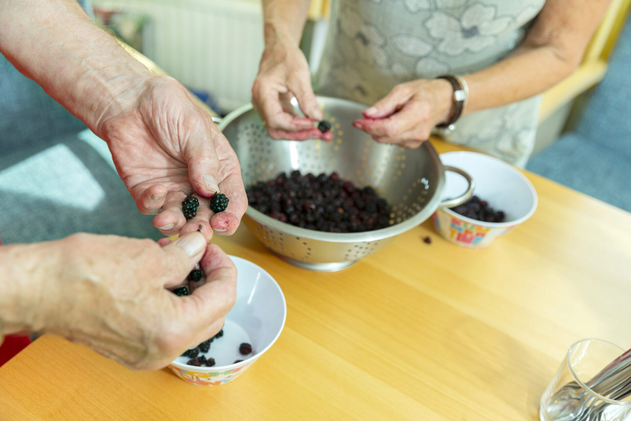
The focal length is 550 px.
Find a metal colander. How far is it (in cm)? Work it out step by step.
Pixel: (351, 164)
Edges: (241, 166), (464, 201)
Apparent size = sqrt((464 - 241)**2 + (201 - 166)**2) = 226 px
Actual size ~ 28.1 cm
Depth = focal length * actual size / apparent size = 550 * 28.1 / 226 = 68.4 cm
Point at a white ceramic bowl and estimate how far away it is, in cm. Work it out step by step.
Pixel: (242, 327)
Edges: (204, 384), (273, 278)
Apparent size = sqrt((273 - 204)**2 + (384 - 278)**2) = 126 px
Actual size ~ 12.0 cm
Depth = focal length * actual size / apparent size = 550 * 12.0 / 126 = 52.4 cm
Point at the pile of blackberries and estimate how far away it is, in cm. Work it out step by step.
Pixel: (320, 202)
Edges: (248, 191), (389, 214)
Apparent size = sqrt((389 - 248)**2 + (214 - 191)**2) = 143 px
Actual size ~ 16.6 cm
Depth = focal length * actual size / apparent size = 550 * 16.6 / 143 = 63.8 cm
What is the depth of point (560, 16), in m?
0.700
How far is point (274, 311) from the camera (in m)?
0.518
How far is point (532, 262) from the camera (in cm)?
64.1
